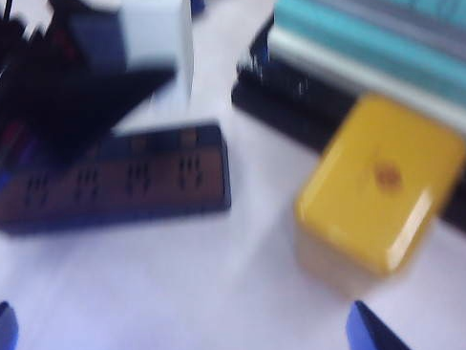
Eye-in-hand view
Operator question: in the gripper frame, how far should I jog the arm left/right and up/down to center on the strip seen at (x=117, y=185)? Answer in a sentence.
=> To center the strip seen at (x=117, y=185) on the tool axis, the gripper moves 7.9 centimetres to the left and 13.1 centimetres down.
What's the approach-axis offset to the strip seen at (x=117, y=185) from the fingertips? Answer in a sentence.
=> Measured along the approach axis, the fingertips are short of the strip seen at (x=117, y=185) by 21.3 centimetres.
